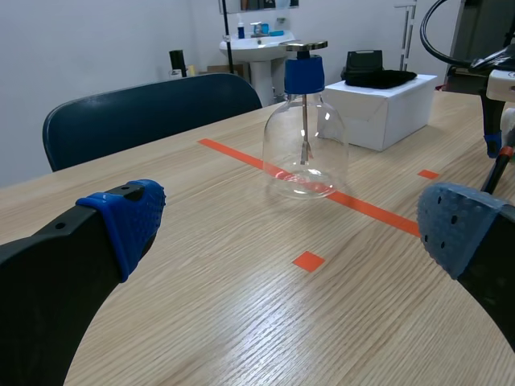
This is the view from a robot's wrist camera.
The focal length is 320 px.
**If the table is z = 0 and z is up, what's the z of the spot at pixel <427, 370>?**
0.0 cm

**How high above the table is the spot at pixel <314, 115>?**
8.7 cm

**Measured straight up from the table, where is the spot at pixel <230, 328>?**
0.0 cm

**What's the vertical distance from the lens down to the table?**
17.9 cm

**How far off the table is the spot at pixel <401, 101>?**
6.2 cm

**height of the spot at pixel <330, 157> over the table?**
4.5 cm

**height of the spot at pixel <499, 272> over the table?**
12.3 cm

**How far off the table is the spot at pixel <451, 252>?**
11.9 cm

